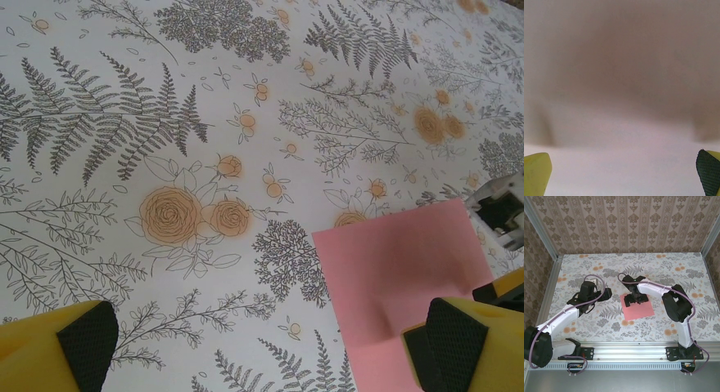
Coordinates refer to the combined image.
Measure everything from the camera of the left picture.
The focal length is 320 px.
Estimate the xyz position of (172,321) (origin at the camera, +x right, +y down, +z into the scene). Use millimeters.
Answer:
(-57, 77, 195)

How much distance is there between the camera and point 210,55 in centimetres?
26.5

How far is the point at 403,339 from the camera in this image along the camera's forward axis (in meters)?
0.208

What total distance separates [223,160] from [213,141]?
17 mm

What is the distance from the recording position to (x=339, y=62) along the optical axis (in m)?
0.324

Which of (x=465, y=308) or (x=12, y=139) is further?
(x=12, y=139)

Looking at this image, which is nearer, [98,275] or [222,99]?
[98,275]

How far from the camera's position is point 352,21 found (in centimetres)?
35.2

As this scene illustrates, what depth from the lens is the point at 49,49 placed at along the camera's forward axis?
216 millimetres

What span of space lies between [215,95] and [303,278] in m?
0.159

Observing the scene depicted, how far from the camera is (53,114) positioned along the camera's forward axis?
20.4 centimetres

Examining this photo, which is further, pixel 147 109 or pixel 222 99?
pixel 222 99

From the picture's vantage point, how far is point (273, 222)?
9.51 inches

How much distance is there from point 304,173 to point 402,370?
0.569 feet

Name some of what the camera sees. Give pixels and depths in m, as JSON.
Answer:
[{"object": "sheet", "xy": [393, 269], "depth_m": 0.271}]

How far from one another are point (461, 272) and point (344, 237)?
0.133m

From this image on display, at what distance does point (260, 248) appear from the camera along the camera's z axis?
0.758ft

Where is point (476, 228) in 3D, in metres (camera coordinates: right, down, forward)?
(0.221, 0.034, 0.329)
